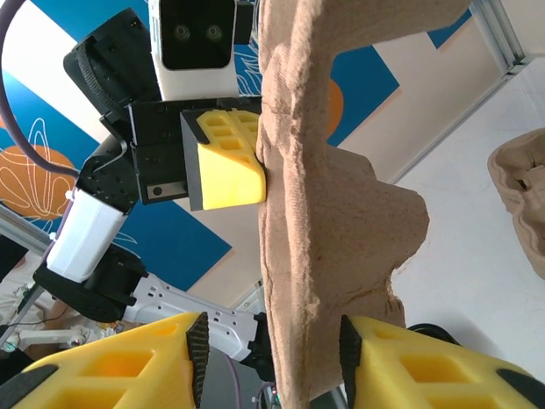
Pick the farther one: the carrier at (324, 214) or the spot at pixel (483, 147). the spot at pixel (483, 147)
Estimate the camera's range to the spot at pixel (234, 200). Round it. Don't use digits. sixteen centimetres
What depth does the camera see the spot at pixel (385, 391) at? Round it. Don't use digits. six centimetres
